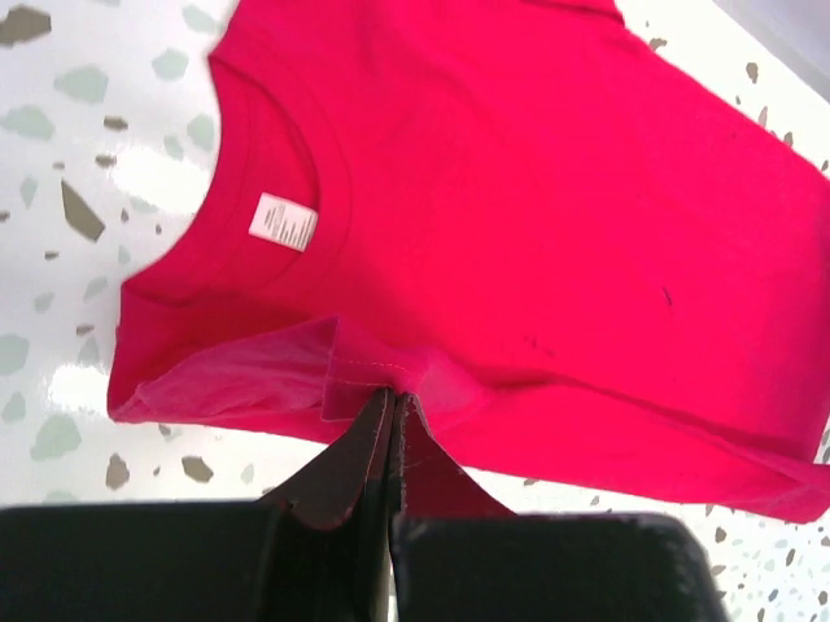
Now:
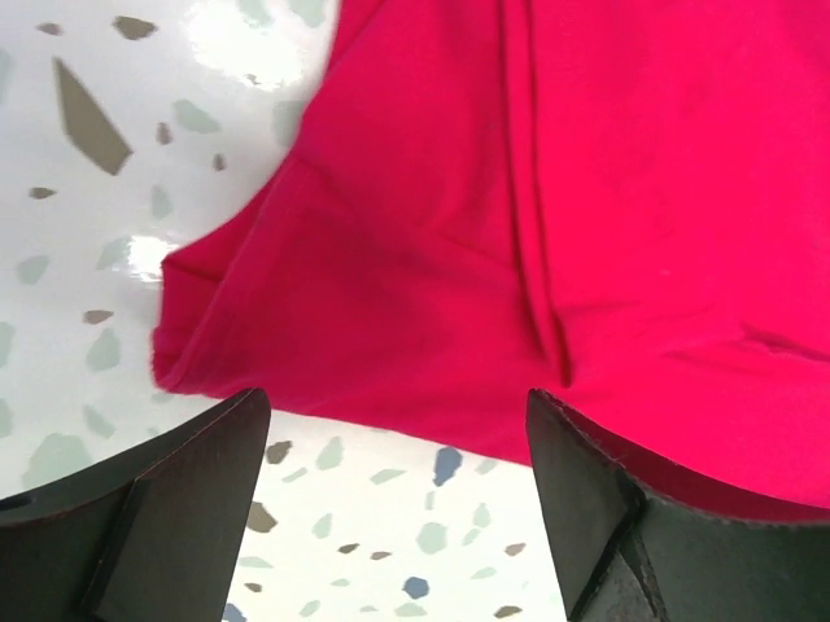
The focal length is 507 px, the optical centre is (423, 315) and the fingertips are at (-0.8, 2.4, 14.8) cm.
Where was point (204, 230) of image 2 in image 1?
[147, 264]
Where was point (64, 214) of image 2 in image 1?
[64, 266]
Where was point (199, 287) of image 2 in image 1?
[146, 307]
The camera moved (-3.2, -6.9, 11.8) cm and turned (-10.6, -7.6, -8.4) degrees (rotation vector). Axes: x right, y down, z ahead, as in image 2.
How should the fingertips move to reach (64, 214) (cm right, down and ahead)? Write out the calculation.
Same point in image 1: (64, 266)
Lens distortion: small
Corrected for the turn = (64, 266) rotated by (10.6, 7.6, 8.4) degrees = (161, 130)
Parallax in x = 161 - 64 = 97 px
Pixels from centre = 161 - 423 = -262 px
Depth = (focal length × move right - pixels from centre × move ahead) / parallax = (507 × (-3.2) - (-262) × 11.8) / 97 = (-1622.4 - (-3091.6)) / 97 = 1469.2 / 97 = 15.1 cm
Right of the camera ≈ -10.8 cm
Down from the camera ≈ -3.1 cm
Offset = (right, down, depth) - fingertips = (-10.8, -3.1, 15.1) - (-0.8, 2.4, 14.8) = (-10.0, -5.5, 0.3) cm
Would closing now pinch that exact spot? no
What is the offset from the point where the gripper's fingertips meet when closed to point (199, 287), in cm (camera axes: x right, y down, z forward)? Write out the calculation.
Same point in image 1: (146, 307)
Lens distortion: small
Corrected for the turn = (146, 307) rotated by (10.6, 7.6, 8.4) degrees = (232, 181)
Parallax in y = 181 - 287 = -106 px
Pixels from centre = 181 - 315 = -134 px
Depth = (focal length × move down - pixels from centre × move ahead) / parallax = (507 × (-6.9) - (-134) × 11.8) / (-106) = (-3498.3 - (-1581.2)) / (-106) = -1917.1 / (-106) = 18.1 cm
Right of the camera = (x - centre x) × depth / focal length = (199 - 423) × 18.1 / 507 = -8.0 cm
Down from the camera = (y - centre y) × depth / focal length = (287 - 315) × 18.1 / 507 = -1.0 cm
Offset = (right, down, depth) - fingertips = (-8.0, -1.0, 18.1) - (-0.8, 2.4, 14.8) = (-7.2, -3.4, 3.3) cm
Would closing now pinch that exact spot? no
